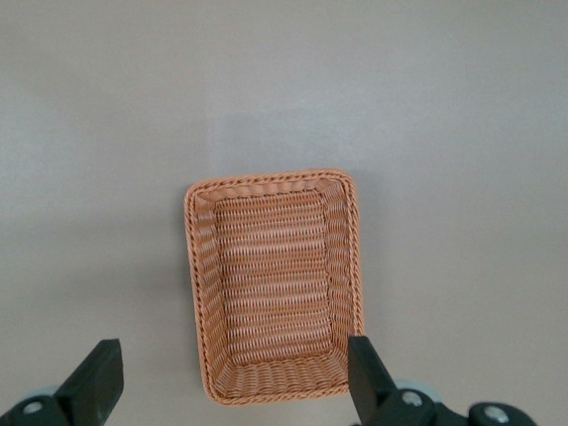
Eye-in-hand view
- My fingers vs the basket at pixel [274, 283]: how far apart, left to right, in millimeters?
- To line the gripper up with the basket at pixel [274, 283], it needs to move 35 mm right.
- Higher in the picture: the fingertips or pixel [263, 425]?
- In the picture, the fingertips appear higher than pixel [263, 425].
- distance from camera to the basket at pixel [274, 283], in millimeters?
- The camera is separated from the basket at pixel [274, 283] by 603 mm.
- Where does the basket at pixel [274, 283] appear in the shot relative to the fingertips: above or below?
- The basket at pixel [274, 283] appears above the fingertips in the shot.
